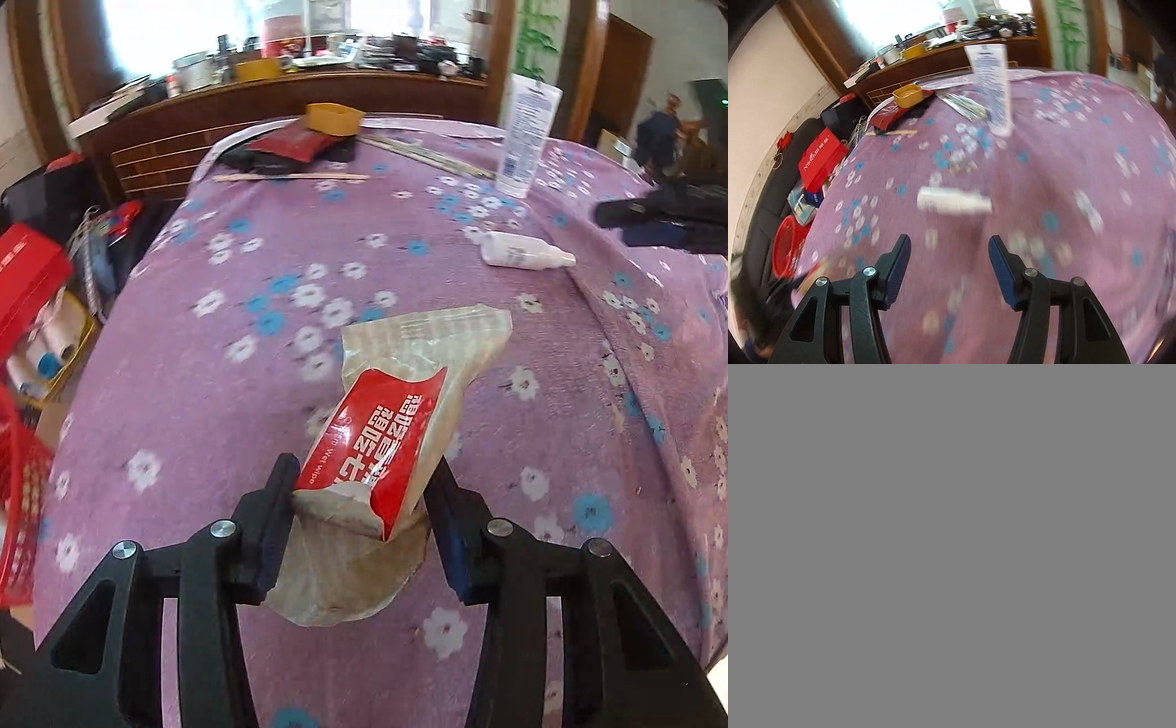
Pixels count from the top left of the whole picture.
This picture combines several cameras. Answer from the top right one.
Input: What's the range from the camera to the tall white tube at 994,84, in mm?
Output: 205 millimeters
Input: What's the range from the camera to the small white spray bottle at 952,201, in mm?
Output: 221 millimeters
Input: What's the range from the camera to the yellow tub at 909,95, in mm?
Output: 352 millimeters
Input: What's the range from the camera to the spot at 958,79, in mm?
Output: 427 millimeters
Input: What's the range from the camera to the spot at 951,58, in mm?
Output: 561 millimeters
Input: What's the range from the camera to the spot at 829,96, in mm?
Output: 1141 millimeters
